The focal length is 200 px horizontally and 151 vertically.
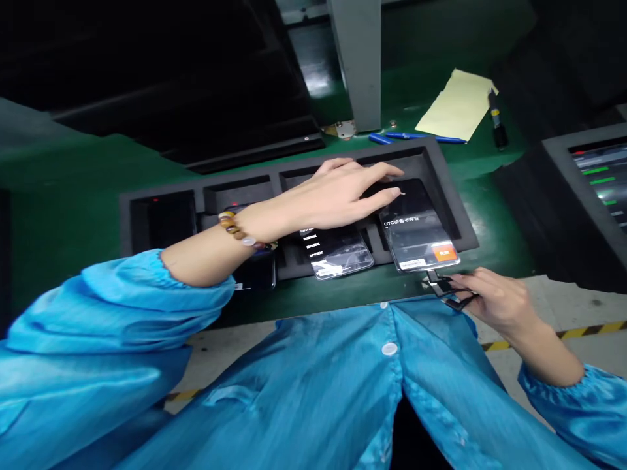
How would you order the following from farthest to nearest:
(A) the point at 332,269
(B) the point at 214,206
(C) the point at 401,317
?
(B) the point at 214,206, (C) the point at 401,317, (A) the point at 332,269

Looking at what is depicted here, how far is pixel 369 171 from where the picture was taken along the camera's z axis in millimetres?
213

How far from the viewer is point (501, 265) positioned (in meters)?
0.228

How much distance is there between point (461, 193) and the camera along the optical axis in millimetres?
268

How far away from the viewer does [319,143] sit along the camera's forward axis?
0.327 m

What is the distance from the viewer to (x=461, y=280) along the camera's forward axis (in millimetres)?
185

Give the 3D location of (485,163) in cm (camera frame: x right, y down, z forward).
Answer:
(26.6, -14.9, 26.0)

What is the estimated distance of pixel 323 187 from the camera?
208 mm

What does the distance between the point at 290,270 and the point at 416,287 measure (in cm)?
17.4

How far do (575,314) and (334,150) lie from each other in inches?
58.39

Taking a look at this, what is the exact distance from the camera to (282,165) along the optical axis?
329 mm

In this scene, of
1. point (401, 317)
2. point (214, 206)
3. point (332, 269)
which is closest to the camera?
point (332, 269)

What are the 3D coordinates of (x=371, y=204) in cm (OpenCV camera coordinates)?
(6.0, -4.2, 20.4)

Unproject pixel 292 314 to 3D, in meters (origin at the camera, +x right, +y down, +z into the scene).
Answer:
(-0.027, 0.153, 0.314)

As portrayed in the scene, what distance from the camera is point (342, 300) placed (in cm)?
29.1

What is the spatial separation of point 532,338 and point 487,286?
0.424 feet

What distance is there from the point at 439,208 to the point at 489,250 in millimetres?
113

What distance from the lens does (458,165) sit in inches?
10.77

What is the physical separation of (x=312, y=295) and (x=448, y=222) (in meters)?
0.237

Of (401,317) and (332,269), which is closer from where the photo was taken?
(332,269)

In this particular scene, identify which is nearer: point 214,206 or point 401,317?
point 401,317

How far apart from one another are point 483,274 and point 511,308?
0.160 feet
